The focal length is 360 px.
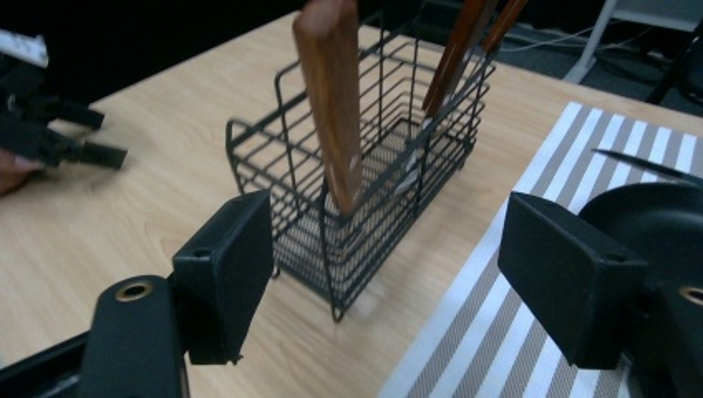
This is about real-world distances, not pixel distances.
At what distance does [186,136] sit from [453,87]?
1.094ft

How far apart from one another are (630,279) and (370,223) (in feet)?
0.84

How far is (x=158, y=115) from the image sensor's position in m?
0.45

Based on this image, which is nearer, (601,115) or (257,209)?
(257,209)

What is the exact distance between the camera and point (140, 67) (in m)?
1.03

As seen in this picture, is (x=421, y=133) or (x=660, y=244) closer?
(x=421, y=133)

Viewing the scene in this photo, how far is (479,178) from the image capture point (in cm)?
35.6

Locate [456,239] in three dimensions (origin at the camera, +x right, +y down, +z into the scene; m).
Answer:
(0.090, 0.035, 0.306)

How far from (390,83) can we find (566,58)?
170.6 cm

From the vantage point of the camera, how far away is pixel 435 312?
0.26 m

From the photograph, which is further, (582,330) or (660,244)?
(660,244)

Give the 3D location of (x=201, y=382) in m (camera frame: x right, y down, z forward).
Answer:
(-0.098, 0.120, 0.234)

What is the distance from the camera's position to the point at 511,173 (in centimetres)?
36.0

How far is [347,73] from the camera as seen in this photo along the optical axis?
0.332ft

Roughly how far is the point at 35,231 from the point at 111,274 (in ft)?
0.34

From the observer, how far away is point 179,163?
0.39 m

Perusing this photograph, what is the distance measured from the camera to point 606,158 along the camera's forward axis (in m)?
0.37

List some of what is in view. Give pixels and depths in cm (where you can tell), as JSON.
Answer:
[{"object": "striped placemat", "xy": [488, 330], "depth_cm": 25.0}, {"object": "black plate", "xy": [655, 213], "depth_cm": 29.9}, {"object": "black wire basket", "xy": [365, 181]}]
